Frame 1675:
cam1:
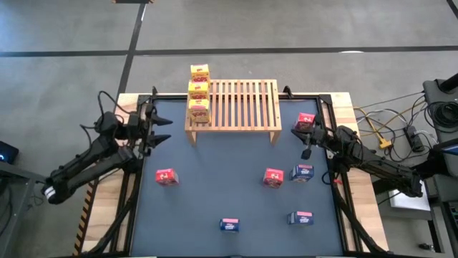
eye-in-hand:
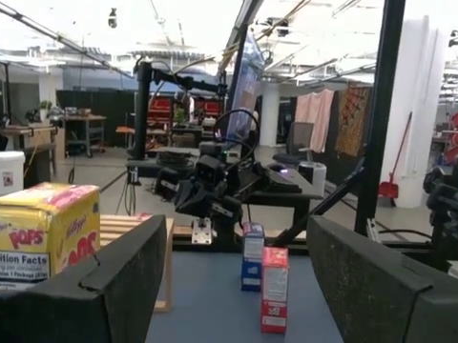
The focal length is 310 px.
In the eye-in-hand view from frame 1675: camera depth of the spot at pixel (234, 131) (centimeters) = 116
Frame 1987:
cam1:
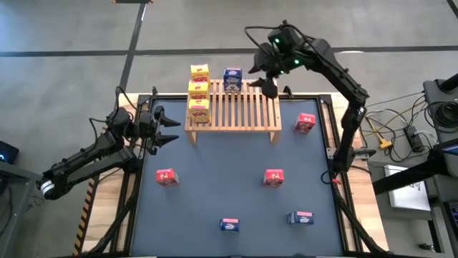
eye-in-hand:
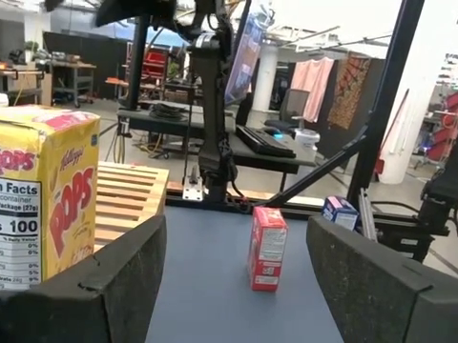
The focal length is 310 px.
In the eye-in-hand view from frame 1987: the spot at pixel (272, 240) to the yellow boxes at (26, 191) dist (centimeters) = 39
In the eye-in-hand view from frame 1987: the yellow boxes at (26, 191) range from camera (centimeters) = 12
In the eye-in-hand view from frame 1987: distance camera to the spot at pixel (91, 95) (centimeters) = 525
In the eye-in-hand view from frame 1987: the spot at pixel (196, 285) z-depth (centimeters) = 49
